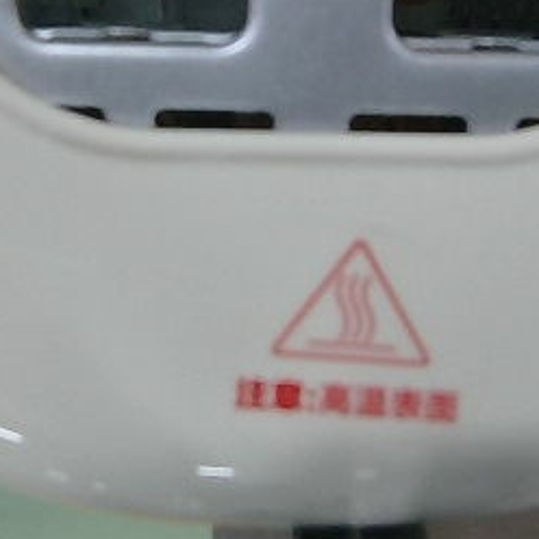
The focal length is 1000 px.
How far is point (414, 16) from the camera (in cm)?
13.5
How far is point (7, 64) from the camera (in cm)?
11.2
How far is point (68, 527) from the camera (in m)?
0.28
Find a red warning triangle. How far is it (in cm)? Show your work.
Location: (353, 318)
Endpoints: (351, 362), (362, 239)
Size in the image = sqrt((362 - 351)**2 + (362 - 239)**2) = 123 px
Physical size ~ 1.4 cm
Distance = focal length * physical size / size in the image = 1000 * 1.4 / 123 = 11.4 cm
